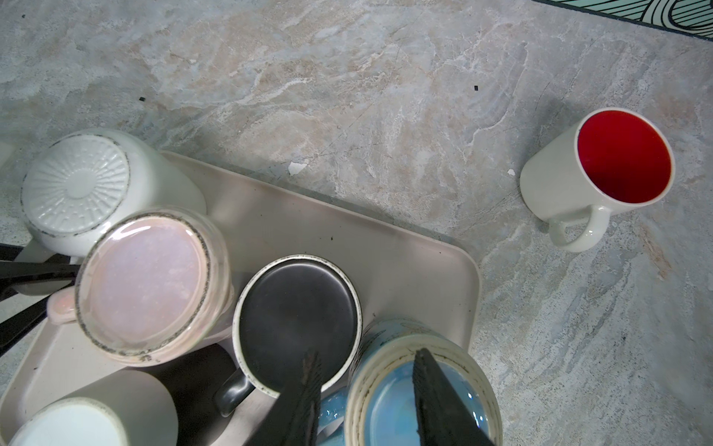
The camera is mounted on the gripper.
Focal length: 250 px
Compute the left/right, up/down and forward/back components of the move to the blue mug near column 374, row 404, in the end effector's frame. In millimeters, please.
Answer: 5 millimeters to the right, then 53 millimeters down, then 16 millimeters forward
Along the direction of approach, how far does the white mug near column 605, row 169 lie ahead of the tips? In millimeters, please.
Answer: 192 millimeters
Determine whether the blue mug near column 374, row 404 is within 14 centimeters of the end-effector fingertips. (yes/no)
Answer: yes
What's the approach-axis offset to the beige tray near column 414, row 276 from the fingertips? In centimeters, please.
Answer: 15 centimeters
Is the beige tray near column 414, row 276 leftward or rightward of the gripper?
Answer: right
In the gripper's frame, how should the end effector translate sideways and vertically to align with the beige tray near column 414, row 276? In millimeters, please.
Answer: 52 millimeters to the right, then 78 millimeters down
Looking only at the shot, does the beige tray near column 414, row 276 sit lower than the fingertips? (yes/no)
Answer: no
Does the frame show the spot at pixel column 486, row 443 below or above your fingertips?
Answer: below
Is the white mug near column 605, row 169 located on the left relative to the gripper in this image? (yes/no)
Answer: no
